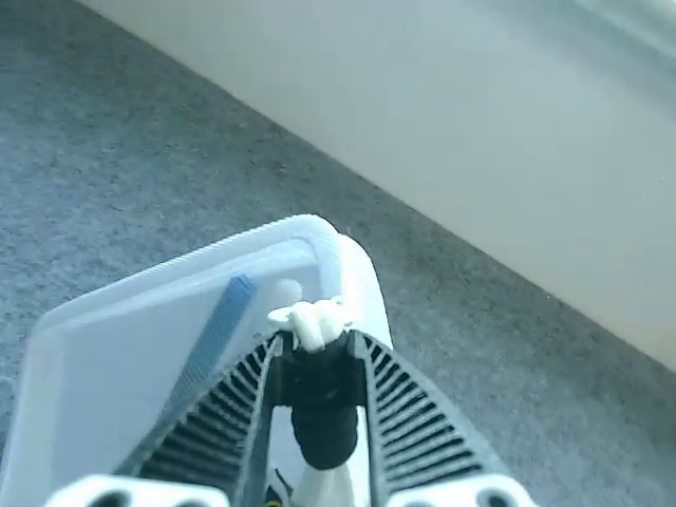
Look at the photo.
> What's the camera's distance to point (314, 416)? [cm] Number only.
11.9
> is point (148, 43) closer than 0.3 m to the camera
no
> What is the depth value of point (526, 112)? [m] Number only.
0.462
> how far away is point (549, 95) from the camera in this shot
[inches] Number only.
17.6
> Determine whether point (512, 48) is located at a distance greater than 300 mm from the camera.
yes
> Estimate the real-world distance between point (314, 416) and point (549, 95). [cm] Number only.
42.5
